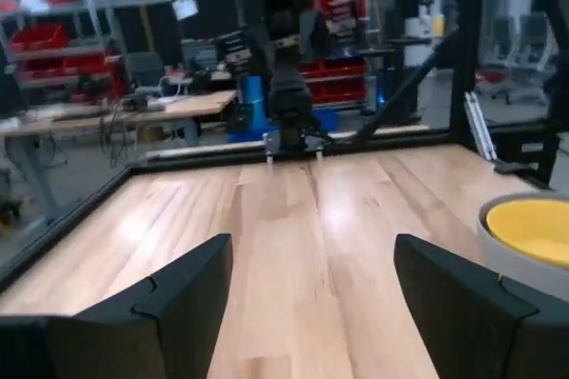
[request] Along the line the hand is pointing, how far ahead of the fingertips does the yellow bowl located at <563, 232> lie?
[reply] Looks like 22.8 centimetres.
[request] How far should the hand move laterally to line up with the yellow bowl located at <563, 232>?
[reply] 28.5 centimetres right.
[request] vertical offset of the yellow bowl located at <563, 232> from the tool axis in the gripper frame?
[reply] Go 10.7 centimetres down.
